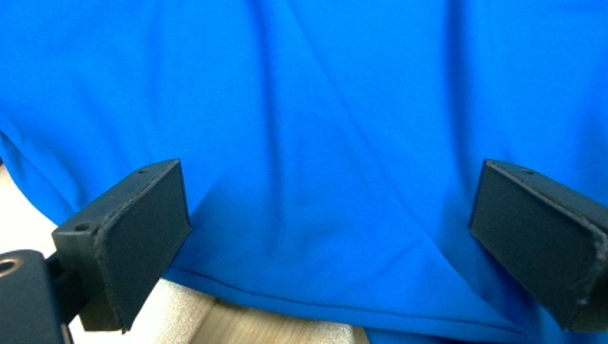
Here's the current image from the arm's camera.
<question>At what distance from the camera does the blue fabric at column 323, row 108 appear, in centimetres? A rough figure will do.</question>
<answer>About 14 centimetres.</answer>
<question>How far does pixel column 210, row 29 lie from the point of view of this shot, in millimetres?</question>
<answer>About 161 millimetres.</answer>
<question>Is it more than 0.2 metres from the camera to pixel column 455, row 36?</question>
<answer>No.</answer>
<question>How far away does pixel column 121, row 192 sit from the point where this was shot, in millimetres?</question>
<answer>About 74 millimetres.</answer>
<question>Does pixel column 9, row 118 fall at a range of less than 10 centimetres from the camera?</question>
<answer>No.</answer>
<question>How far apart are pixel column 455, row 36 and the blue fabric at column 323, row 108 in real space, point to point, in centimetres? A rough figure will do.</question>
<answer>About 7 centimetres.</answer>
